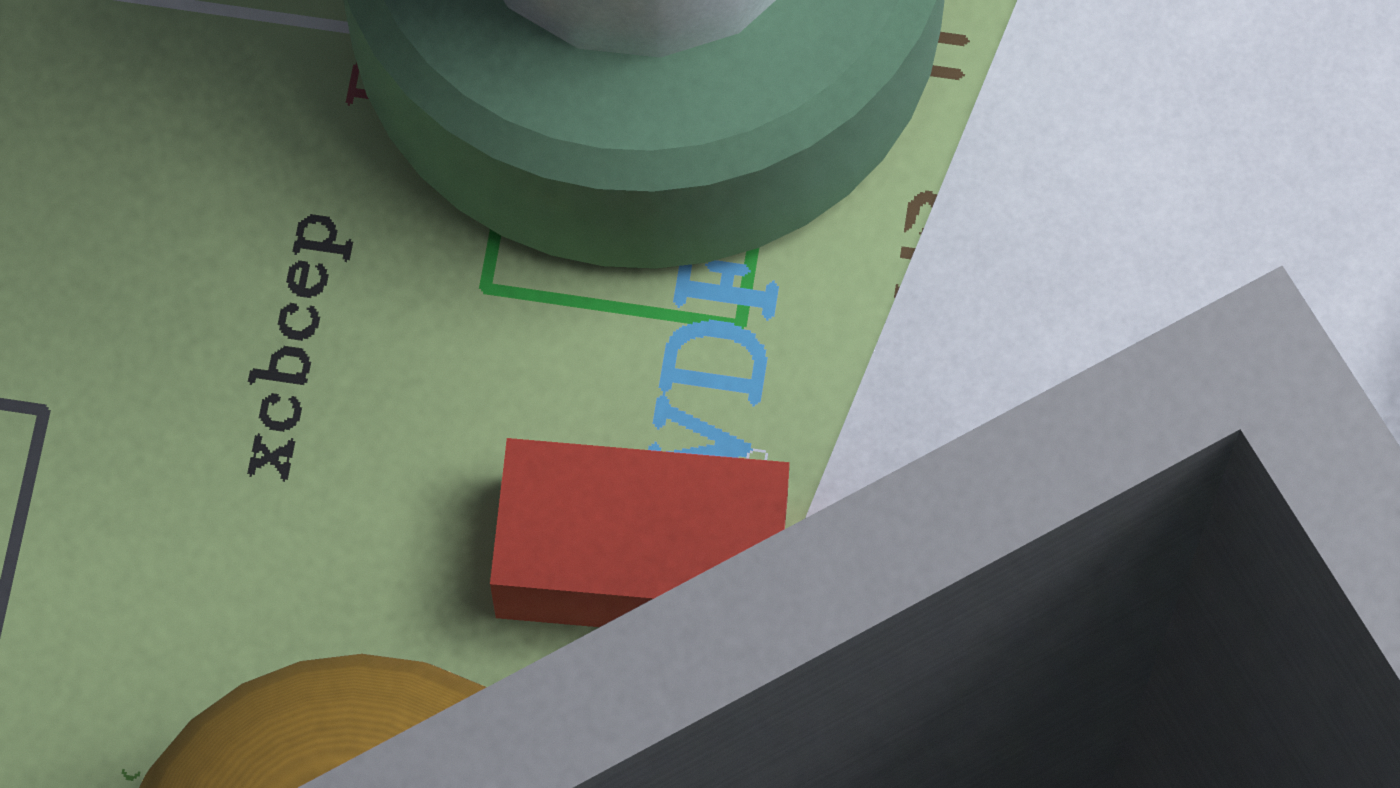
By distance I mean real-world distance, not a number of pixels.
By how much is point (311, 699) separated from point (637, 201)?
0.281 ft

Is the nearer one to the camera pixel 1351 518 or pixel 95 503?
pixel 1351 518

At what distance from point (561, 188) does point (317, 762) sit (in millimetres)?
92

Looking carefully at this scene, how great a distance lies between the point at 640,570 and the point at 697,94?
0.062m

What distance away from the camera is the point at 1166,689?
382 millimetres

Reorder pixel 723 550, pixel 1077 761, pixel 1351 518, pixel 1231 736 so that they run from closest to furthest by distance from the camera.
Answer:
1. pixel 1351 518
2. pixel 1231 736
3. pixel 1077 761
4. pixel 723 550

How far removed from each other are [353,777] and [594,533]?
8.75 inches

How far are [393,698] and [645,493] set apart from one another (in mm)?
59

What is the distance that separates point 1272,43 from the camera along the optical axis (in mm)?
572

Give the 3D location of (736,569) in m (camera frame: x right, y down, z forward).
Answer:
(0.003, 0.013, 0.316)

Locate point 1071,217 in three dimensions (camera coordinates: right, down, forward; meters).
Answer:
(0.051, -0.024, 0.563)

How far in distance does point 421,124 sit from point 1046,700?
7.63 inches

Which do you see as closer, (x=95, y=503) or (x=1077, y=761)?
(x=1077, y=761)

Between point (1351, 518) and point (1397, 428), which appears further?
point (1397, 428)

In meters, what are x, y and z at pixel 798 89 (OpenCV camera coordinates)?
(0.013, -0.039, 0.532)

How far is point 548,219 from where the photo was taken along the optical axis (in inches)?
21.47

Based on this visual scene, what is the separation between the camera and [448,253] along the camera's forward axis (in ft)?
1.843

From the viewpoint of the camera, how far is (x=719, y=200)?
538 mm

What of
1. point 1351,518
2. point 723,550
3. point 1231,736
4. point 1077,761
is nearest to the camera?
point 1351,518

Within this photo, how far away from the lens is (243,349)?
0.557 metres

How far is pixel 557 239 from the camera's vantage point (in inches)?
21.71

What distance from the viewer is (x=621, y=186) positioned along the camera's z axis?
531mm

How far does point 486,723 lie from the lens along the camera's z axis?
31.2cm
